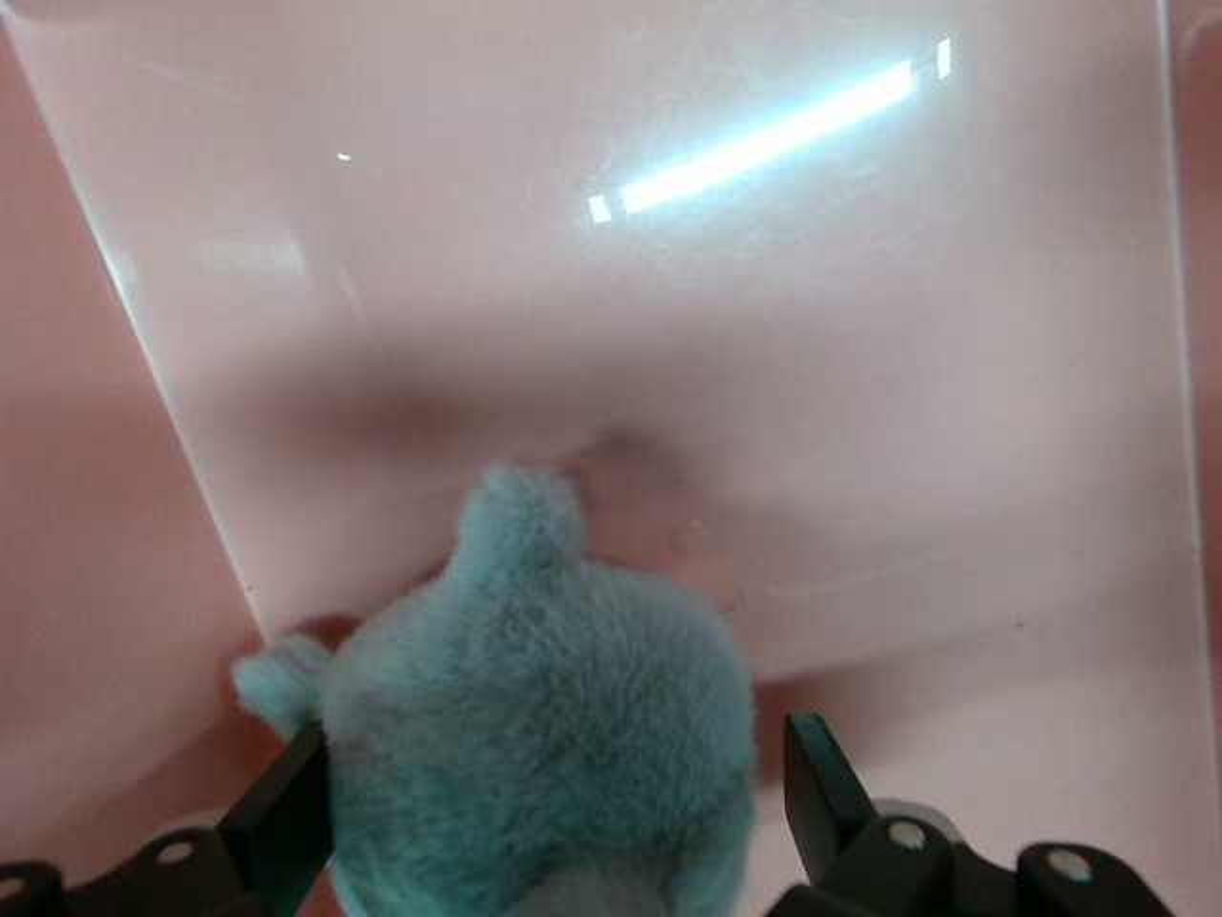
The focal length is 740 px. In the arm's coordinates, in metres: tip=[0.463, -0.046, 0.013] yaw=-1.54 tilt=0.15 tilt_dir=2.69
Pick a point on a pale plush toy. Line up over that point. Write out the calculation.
Pale plush toy: pixel (537, 721)
Where the gripper would land: (566, 730)
Offset right in the image ≈ 0.000 m
Offset up in the image ≈ 0.024 m
Image right, in the arm's axes = (cos(yaw), sin(yaw)) = (cos(-1.54), sin(-1.54)) = (0.031, -1.000)
Image up, in the arm's axes = (-sin(yaw), cos(yaw)) = (1.000, 0.031)
Move = offset right × image right + offset up × image up = 0.000 × (0.031, -1.000) + 0.024 × (1.000, 0.031) = (0.024, 0.001) m
New position = tip + move = (0.463, -0.046) + (0.024, 0.001) = (0.487, -0.045) m
Distance to move = √(0.024² + 0.001²) = 0.024 m
Lined up before the move (within 0.02 m)? 0.024 ≥ 0.02, so no
